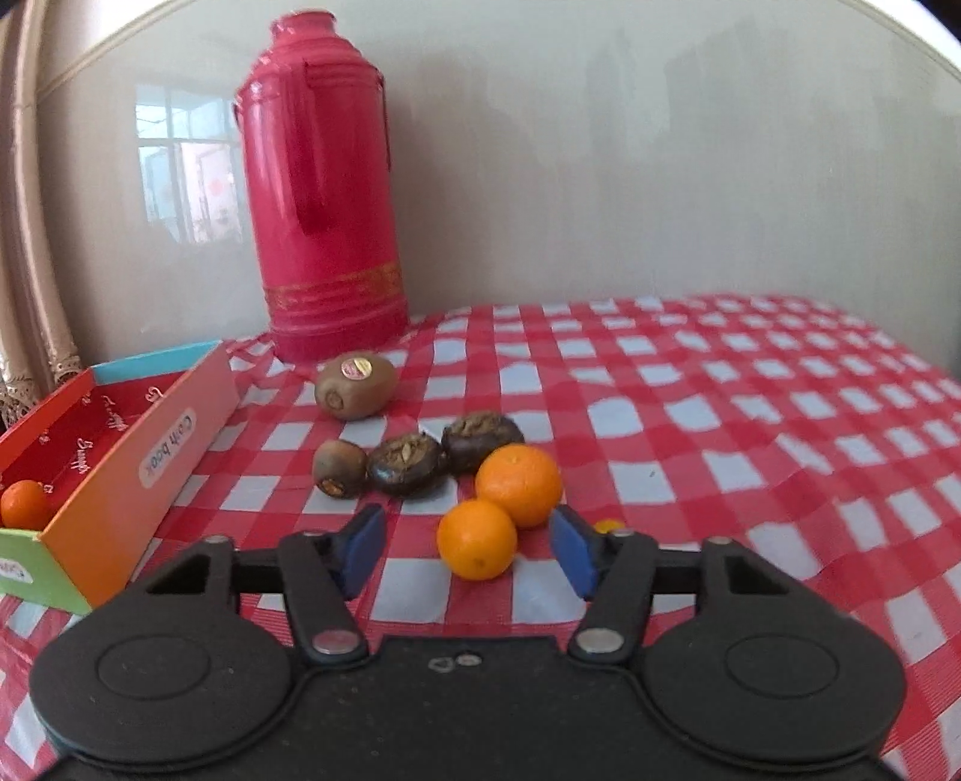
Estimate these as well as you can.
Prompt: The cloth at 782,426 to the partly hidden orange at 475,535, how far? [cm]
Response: 21.8 centimetres

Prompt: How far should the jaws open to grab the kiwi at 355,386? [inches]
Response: 2.2 inches

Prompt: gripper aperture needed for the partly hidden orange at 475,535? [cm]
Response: 3.0 centimetres

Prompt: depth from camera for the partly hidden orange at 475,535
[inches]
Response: 6.4 inches

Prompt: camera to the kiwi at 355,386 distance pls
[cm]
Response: 28.2 centimetres

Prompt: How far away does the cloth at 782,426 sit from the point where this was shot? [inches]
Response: 9.4 inches

